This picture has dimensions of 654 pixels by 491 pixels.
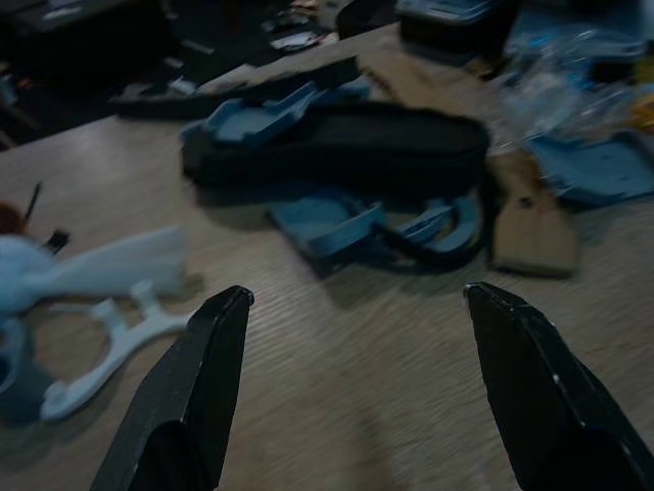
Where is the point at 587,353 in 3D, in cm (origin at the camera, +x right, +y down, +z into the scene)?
(12.3, 5.4, 19.2)

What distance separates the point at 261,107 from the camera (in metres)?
0.34

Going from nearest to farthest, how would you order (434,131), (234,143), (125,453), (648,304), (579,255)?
(125,453) → (648,304) → (579,255) → (434,131) → (234,143)

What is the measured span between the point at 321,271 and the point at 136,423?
191 millimetres

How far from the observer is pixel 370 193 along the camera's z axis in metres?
0.27

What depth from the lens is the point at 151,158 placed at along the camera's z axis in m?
0.37

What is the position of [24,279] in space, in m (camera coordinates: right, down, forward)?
(-0.186, 0.024, 0.249)

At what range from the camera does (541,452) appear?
0.07 meters

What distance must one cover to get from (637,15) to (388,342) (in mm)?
328

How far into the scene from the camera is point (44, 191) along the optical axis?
35.3cm

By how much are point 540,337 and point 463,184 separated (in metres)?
0.20

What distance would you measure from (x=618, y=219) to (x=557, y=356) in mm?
225

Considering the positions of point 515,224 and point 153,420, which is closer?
point 153,420

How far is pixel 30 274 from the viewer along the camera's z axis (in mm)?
251

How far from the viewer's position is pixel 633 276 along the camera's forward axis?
21.8 centimetres

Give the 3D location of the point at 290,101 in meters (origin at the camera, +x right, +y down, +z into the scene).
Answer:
(-0.030, -0.108, 0.320)

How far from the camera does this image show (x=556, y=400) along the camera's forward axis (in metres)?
0.07

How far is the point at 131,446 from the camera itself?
58mm

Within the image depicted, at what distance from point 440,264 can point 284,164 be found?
0.399ft

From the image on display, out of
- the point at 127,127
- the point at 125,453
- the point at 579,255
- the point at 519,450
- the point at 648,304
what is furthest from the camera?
the point at 127,127

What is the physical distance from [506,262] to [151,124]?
0.35 metres

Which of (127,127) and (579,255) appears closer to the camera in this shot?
(579,255)

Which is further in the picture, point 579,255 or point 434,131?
point 434,131
